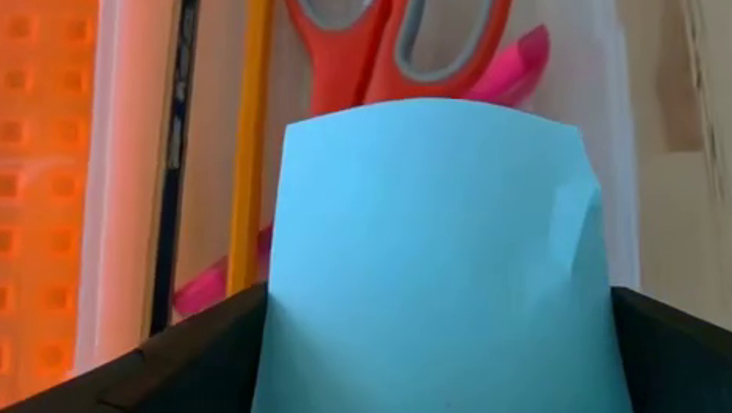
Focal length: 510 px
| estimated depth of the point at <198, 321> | 86 mm |
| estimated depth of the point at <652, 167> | 162 mm |
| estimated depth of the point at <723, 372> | 68 mm |
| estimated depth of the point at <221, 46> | 166 mm |
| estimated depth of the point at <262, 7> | 161 mm |
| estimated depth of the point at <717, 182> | 161 mm |
